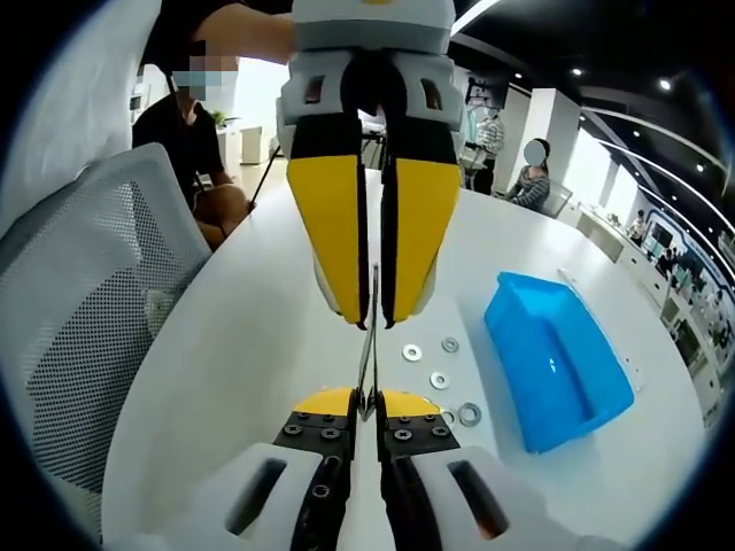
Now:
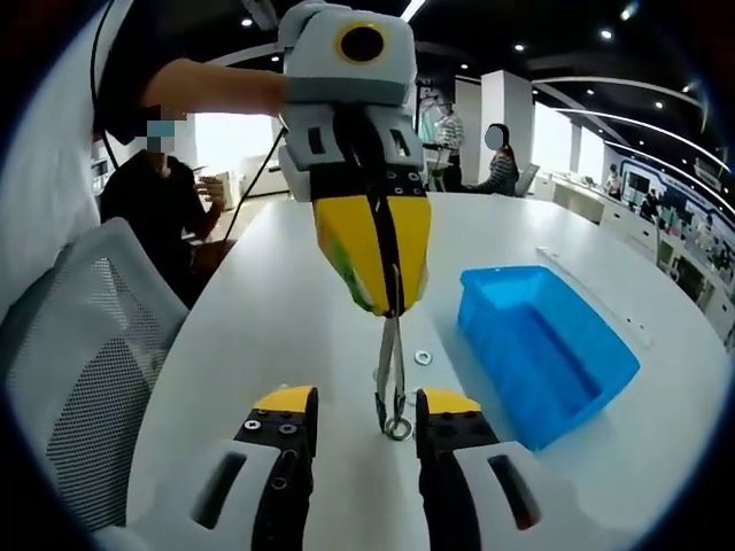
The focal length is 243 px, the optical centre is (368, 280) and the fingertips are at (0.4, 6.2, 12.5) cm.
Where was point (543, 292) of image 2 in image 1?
[562, 311]
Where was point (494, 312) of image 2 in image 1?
[521, 317]
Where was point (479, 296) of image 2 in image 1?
[512, 298]
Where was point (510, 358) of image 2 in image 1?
[525, 365]
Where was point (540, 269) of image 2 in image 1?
[564, 288]
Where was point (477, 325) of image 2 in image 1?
[501, 326]
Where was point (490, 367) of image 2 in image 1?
[508, 369]
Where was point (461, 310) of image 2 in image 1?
[489, 307]
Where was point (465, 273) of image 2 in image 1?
[503, 273]
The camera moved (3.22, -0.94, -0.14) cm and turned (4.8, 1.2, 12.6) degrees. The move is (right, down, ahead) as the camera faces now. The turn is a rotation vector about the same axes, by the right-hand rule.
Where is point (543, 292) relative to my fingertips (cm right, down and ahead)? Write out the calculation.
In image 1: (562, 311)
Lens distortion: too large to triangulate
Depth ≈ 22.3 cm
Right of the camera ≈ 19.8 cm
Down from the camera ≈ 1.3 cm
Offset = (right, down, depth) - fingertips = (19.8, 1.3, 22.3) - (0.4, 6.2, 12.5) = (19.4, -4.9, 9.8) cm
Between the fingers? no
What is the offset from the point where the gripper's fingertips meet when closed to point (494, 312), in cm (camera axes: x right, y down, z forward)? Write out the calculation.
In image 1: (521, 317)
Lens distortion: too large to triangulate
Depth ≈ 16.6 cm
Right of the camera ≈ 9.5 cm
Down from the camera ≈ 2.5 cm
Offset = (right, down, depth) - fingertips = (9.5, 2.5, 16.6) - (0.4, 6.2, 12.5) = (9.1, -3.7, 4.1) cm
Between the fingers? no
